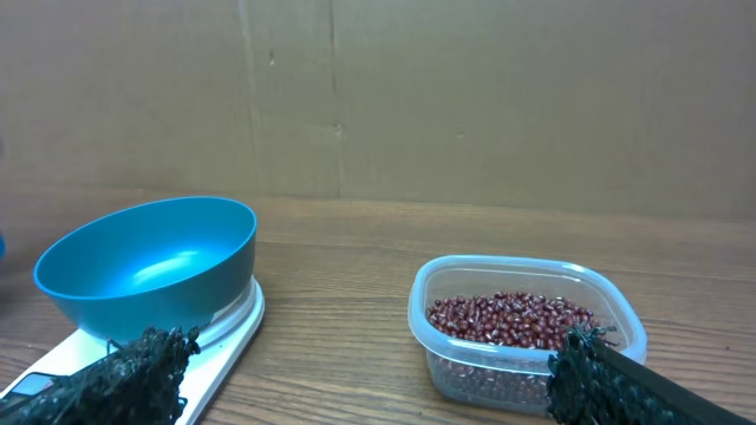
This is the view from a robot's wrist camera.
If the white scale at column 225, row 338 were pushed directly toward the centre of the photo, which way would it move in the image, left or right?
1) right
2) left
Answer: 1
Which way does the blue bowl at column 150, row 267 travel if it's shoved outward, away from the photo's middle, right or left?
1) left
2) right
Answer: 1
